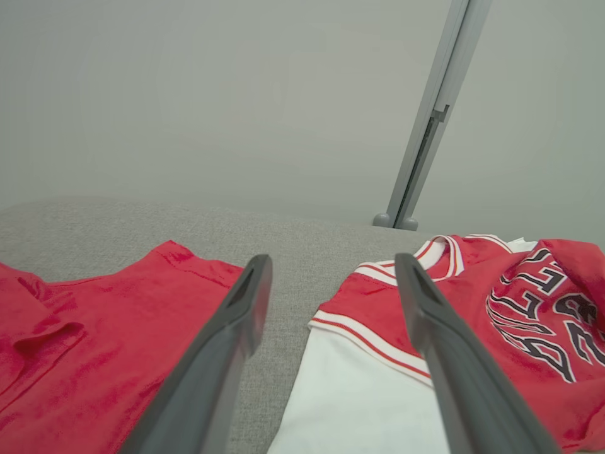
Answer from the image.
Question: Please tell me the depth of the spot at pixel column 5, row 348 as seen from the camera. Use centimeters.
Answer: ~17.1 centimeters

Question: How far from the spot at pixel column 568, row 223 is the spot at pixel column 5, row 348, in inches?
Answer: ~39.2 inches

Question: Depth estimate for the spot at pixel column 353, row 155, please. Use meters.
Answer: ~0.652 meters

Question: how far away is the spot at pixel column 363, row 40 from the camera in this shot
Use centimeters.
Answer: ~55.1 centimeters

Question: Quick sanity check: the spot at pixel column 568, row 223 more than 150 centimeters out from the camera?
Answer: no

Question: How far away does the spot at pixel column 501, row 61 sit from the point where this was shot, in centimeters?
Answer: ~55.0 centimeters

